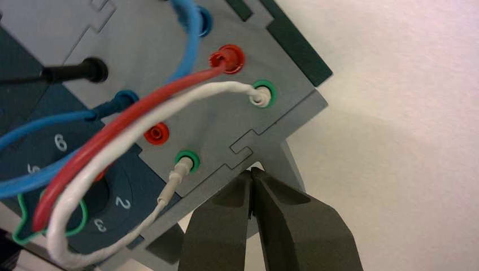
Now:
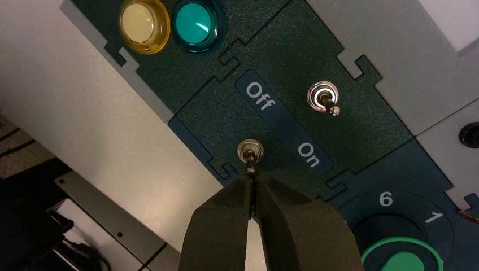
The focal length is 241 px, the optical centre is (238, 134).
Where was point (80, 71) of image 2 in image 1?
out of view
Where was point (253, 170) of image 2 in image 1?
on the gripper
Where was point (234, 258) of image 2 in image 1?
on the gripper
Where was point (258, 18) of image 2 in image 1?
out of view
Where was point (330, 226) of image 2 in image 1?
on the gripper
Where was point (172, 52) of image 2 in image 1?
out of view
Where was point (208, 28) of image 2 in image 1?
out of view
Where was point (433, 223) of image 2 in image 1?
hidden
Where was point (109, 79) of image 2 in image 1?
out of view
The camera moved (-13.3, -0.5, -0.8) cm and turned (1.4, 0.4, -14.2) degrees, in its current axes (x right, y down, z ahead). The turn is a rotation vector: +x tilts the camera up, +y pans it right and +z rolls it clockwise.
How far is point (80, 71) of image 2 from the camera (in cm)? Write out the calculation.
Same point in image 1: out of view, so can't triangulate
Estimated depth: about 25.6 cm
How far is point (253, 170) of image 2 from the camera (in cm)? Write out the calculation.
Same point in image 1: it moves with the camera, so can't triangulate
Estimated depth: about 13.4 cm
